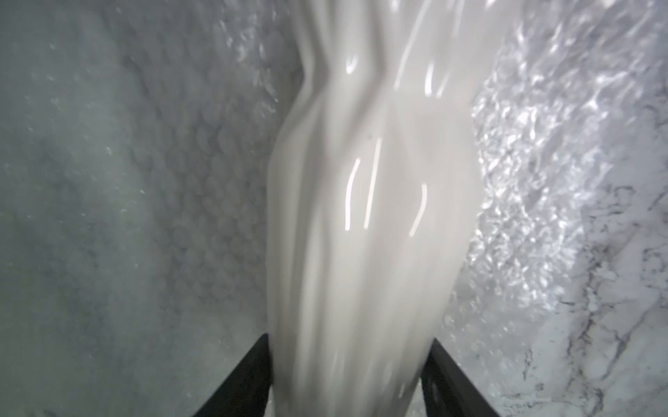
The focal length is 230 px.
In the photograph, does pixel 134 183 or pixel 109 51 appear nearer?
pixel 109 51

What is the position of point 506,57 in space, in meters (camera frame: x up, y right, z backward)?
(0.050, 0.057, -0.080)

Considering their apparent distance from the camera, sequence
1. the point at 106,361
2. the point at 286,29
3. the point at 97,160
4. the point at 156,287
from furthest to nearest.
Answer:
the point at 106,361
the point at 156,287
the point at 97,160
the point at 286,29

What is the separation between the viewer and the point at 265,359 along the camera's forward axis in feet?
0.28

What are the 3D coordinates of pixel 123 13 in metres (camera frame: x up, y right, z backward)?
(0.067, -0.078, -0.084)

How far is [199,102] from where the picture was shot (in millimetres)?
93

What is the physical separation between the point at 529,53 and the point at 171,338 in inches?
8.82

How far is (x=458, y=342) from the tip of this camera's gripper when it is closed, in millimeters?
76

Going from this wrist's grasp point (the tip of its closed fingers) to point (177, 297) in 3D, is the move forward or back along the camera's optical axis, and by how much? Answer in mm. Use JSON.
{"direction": "forward", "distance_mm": 39}

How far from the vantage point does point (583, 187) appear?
0.09m

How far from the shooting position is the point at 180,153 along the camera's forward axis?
0.10 meters

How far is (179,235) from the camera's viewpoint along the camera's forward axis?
119 millimetres

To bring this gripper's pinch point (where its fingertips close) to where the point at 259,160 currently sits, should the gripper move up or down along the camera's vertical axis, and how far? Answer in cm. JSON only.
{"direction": "up", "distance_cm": 7.1}

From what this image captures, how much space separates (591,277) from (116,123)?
22.1 cm

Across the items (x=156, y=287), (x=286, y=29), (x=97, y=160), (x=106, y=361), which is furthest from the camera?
(x=106, y=361)

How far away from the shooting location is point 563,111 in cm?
8.5

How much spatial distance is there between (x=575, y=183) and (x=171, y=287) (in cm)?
20.1

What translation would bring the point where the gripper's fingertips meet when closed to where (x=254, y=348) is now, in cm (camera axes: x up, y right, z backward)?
(0.5, -3.0, 1.3)

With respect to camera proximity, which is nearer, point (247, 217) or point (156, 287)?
point (247, 217)

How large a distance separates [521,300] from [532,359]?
0.04 meters

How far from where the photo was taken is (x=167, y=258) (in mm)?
124

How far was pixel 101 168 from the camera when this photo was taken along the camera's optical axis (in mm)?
108

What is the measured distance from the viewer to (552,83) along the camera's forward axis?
3.22 inches

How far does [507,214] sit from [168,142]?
149 millimetres

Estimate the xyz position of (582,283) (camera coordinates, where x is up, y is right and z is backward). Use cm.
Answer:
(-3.2, 11.4, -10.9)

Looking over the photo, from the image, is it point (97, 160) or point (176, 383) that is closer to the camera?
point (97, 160)
